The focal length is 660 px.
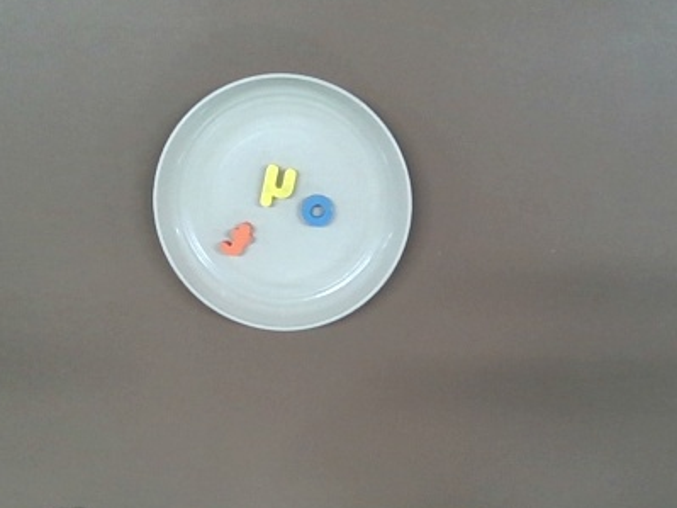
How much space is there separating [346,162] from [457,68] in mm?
109

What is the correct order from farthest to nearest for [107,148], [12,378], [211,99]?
[12,378] → [107,148] → [211,99]

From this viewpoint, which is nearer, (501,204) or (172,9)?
(172,9)

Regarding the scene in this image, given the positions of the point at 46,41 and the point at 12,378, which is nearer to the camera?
the point at 46,41

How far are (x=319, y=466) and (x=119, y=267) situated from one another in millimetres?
247

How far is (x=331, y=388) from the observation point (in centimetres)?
56.5

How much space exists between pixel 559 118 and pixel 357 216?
174 mm

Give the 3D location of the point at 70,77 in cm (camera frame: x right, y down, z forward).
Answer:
(-20.6, -13.5, 50.7)

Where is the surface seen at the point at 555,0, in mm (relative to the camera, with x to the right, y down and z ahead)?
(162, -188, 499)

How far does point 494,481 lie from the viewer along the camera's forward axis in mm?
587

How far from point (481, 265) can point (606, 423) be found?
7.40 inches

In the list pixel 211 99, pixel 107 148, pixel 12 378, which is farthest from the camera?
pixel 12 378

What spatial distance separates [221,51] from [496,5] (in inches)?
8.22

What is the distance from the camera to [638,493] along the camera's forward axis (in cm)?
59.1

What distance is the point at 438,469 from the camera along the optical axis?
1.916 feet

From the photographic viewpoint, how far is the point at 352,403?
1.866 ft

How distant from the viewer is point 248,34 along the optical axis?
502 millimetres

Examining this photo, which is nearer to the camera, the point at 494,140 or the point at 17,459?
the point at 494,140

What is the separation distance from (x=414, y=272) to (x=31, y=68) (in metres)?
0.34

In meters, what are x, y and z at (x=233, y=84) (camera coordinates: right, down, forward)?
(-0.076, -0.123, 0.482)

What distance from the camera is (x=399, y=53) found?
1.661 ft

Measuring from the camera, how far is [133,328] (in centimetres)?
55.2

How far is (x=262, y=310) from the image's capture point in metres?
0.54
